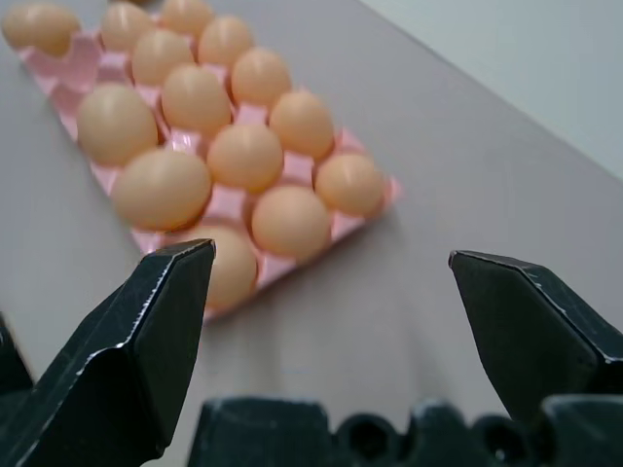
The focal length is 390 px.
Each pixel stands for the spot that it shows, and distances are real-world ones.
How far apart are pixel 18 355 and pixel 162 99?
0.153 m

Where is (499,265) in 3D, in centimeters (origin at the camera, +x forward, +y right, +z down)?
(8.1, 4.1, 0.7)

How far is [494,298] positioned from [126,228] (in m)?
0.197

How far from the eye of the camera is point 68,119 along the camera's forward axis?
0.222 meters

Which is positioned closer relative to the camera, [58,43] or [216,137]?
[216,137]

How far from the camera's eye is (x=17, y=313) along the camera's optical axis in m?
0.184

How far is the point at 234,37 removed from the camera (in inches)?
10.32

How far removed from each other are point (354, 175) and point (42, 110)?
22.5cm

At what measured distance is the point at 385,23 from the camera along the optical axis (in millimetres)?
379

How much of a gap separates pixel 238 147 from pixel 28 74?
0.206m

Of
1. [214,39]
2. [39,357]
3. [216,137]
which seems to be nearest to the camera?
[39,357]

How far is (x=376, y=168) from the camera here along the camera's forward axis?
21.3 centimetres

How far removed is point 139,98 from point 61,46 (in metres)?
0.122

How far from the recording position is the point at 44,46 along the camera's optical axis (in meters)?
0.270

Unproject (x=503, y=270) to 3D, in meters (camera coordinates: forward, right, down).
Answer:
(0.079, 0.041, 0.008)

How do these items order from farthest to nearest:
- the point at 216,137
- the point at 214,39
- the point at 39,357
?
1. the point at 214,39
2. the point at 216,137
3. the point at 39,357

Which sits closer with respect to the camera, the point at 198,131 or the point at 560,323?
the point at 560,323

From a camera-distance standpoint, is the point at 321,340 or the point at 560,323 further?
the point at 321,340

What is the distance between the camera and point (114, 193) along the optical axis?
7.36 inches

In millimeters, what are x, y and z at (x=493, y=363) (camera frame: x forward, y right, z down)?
(84, 41, 29)

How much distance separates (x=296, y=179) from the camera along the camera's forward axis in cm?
21.6

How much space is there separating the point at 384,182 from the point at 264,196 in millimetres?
70

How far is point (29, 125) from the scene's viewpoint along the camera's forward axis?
10.05 inches
